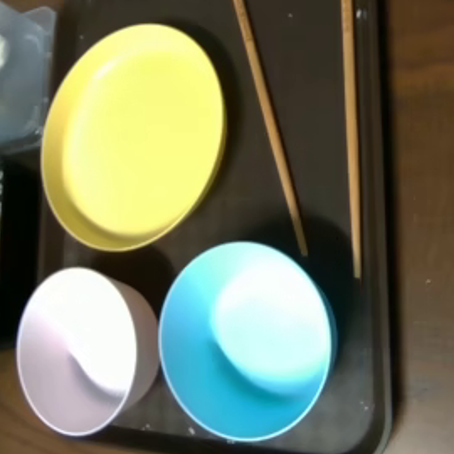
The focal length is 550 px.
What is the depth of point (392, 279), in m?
0.341
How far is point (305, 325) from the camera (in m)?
0.356
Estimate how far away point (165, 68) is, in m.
0.438
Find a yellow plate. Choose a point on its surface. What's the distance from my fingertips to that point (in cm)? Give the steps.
Where the fingertips would meet: pixel (246, 418), depth ≈ 9.5 cm
Yellow plate: pixel (135, 128), depth ≈ 44.9 cm
Forward = object depth − fingertip depth = 44.9 − 9.5 = 35.4 cm
Right of the fingertips ≈ -9.2 cm
Down from the fingertips ≈ -10.8 cm
Distance = √(forward² + right² + down²) = √(35.4² + (-9.2)² + (-10.8)²) = 38.1 cm
